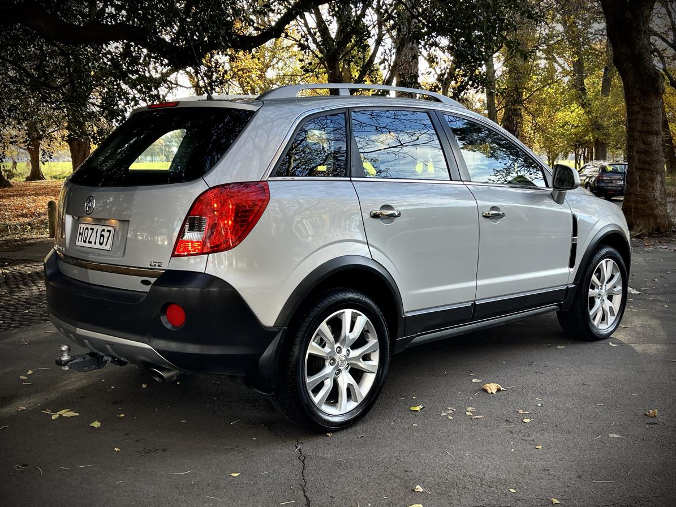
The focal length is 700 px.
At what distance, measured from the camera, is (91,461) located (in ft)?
11.9

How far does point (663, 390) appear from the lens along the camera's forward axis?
472cm

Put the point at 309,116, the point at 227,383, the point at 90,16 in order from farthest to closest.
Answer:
the point at 90,16 > the point at 227,383 > the point at 309,116

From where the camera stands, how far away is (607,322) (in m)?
6.15

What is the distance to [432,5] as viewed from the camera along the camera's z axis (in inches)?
426

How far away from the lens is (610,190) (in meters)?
29.9

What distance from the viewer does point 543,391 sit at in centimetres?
471

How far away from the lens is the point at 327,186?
393 cm

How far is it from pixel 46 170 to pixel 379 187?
213ft

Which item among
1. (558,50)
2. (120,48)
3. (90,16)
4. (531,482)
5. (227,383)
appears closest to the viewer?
(531,482)

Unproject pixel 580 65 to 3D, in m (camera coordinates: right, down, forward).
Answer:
(11.69, -9.05, 34.20)

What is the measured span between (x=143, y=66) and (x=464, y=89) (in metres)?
5.12

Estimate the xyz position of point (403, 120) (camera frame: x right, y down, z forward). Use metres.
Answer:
(0.42, -0.86, 4.56)

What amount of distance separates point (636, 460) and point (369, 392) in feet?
4.85

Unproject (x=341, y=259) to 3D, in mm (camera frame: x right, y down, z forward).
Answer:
(22, 33, 3875)

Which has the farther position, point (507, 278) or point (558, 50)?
point (558, 50)

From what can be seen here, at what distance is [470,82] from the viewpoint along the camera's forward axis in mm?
11317

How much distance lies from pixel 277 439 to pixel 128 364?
2.03 meters

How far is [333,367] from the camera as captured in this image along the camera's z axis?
3999 millimetres

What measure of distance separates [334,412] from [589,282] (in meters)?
2.83

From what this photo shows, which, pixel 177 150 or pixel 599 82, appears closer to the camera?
pixel 177 150

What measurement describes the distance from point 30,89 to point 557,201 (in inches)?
412

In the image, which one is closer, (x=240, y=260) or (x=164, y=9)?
(x=240, y=260)
